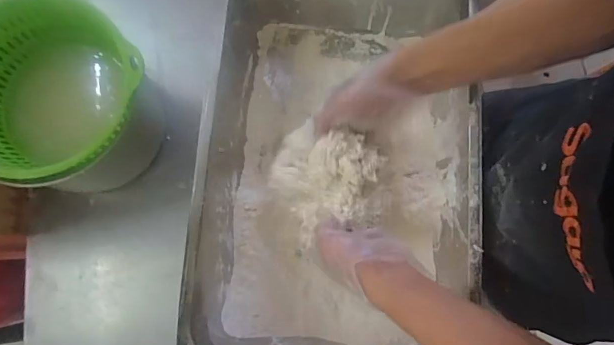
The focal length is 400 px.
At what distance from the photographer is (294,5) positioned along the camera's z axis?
61.8 centimetres

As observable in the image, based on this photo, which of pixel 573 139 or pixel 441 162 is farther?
pixel 441 162

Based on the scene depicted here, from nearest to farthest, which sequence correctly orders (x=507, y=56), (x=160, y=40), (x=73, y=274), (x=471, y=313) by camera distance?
1. (x=471, y=313)
2. (x=507, y=56)
3. (x=73, y=274)
4. (x=160, y=40)

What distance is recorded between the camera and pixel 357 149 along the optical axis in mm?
472

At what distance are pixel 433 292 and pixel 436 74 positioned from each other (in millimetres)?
235

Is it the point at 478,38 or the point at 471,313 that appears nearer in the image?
the point at 471,313

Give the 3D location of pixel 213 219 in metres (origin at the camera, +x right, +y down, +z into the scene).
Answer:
(-0.118, 0.061, 0.505)

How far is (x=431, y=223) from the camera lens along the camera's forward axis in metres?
0.547

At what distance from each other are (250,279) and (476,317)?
1.053 ft

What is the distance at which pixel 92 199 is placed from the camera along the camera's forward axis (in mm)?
614

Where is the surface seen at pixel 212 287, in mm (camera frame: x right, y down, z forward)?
(-122, 150, 511)

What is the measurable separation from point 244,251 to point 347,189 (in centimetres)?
19.9

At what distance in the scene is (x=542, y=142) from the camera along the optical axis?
0.360 m

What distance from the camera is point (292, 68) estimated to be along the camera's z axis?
0.647 meters

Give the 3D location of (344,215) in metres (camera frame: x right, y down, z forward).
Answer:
(0.045, 0.052, 0.464)

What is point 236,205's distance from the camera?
580 mm

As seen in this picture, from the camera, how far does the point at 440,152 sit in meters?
0.562

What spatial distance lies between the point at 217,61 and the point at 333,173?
202 millimetres

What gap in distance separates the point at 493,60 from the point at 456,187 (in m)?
0.156

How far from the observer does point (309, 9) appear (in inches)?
24.58

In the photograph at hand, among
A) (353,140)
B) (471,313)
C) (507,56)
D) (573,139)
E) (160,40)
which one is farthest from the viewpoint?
(160,40)

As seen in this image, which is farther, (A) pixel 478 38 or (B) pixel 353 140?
(B) pixel 353 140

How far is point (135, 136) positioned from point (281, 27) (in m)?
0.285
